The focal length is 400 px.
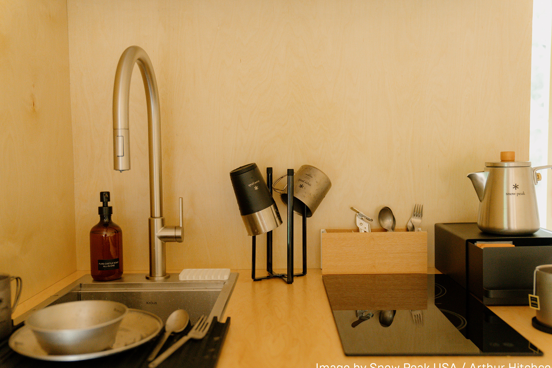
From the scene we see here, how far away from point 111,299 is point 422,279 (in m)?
0.84

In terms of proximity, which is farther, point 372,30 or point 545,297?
point 372,30

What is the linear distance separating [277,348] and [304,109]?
71cm

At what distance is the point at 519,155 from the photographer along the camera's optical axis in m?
1.21

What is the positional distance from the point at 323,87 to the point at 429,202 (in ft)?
1.58

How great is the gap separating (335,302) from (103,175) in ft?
2.58

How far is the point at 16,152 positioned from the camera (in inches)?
36.8

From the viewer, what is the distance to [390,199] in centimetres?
121

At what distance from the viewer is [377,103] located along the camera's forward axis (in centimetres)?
120

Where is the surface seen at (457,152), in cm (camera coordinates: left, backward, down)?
(-56, -121, -10)

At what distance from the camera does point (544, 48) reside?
1567mm

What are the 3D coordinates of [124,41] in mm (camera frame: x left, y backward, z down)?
(455, -1190, -429)

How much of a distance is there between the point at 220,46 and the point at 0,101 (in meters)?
0.59

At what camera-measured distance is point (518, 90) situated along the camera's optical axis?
3.90 feet

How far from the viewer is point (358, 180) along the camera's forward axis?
1.21 m

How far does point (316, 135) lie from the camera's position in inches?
47.4

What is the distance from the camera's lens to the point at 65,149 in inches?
45.7

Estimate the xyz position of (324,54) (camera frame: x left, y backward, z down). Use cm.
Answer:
(-15, -119, -39)

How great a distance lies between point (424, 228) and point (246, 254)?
0.56m

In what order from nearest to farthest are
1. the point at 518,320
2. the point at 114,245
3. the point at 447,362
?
the point at 447,362, the point at 518,320, the point at 114,245

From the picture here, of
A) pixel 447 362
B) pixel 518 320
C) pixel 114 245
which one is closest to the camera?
pixel 447 362

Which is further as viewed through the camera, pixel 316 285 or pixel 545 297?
pixel 316 285

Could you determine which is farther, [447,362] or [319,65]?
[319,65]
